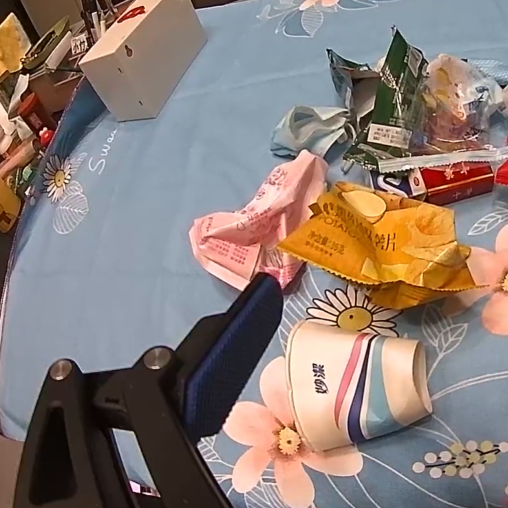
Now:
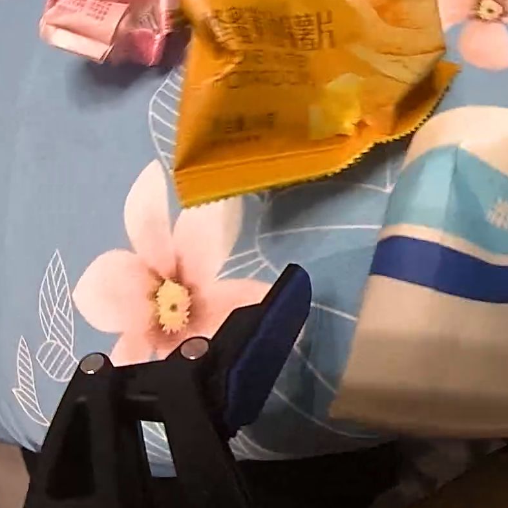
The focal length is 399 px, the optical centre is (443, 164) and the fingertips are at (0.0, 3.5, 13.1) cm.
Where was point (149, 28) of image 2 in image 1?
[275, 264]
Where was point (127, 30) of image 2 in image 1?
[261, 270]
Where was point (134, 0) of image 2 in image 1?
[264, 241]
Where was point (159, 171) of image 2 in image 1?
[284, 363]
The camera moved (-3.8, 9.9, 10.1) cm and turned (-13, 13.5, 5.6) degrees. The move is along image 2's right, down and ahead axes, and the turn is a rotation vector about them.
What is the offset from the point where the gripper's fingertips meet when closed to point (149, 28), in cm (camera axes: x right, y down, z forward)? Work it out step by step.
In image 1: (275, 264)
Lens distortion: too large to triangulate
Depth: about 14.6 cm
Right of the camera: about -14.3 cm
Down from the camera: about -6.6 cm
Offset = (right, down, depth) - fingertips = (-14.3, -6.6, 14.6) - (0.0, 3.5, 13.1) = (-14.3, -10.1, 1.5) cm
Between the fingers? no
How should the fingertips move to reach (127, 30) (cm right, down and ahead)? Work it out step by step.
In image 1: (261, 270)
Lens distortion: too large to triangulate
Depth: about 13.7 cm
Right of the camera: about -15.0 cm
Down from the camera: about -6.4 cm
Offset = (right, down, depth) - fingertips = (-15.0, -6.4, 13.7) - (0.0, 3.5, 13.1) = (-15.0, -9.9, 0.6) cm
Between the fingers? no
